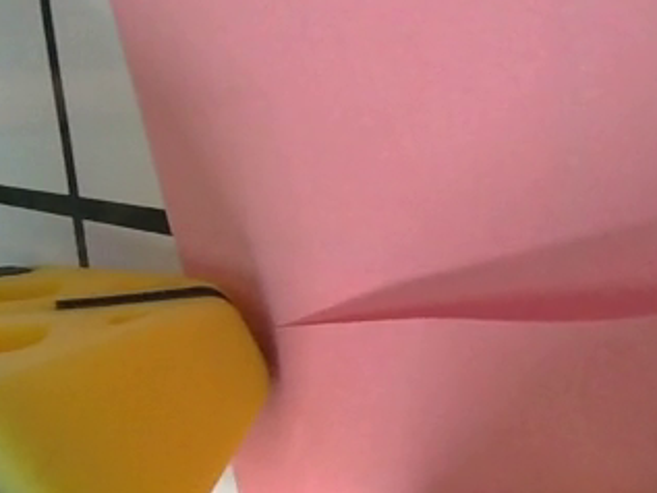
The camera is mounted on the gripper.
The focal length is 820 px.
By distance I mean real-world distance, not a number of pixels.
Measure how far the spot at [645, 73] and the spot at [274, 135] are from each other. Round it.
2 inches
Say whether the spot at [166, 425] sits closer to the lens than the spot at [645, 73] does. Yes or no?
No
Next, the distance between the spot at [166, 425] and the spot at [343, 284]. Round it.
1 inch
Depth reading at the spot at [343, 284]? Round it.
4 inches
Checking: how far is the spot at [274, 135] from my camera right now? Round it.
4 inches
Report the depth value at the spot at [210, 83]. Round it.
4 inches
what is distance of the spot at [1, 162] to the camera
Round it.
7 inches
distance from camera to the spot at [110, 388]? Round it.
4 inches
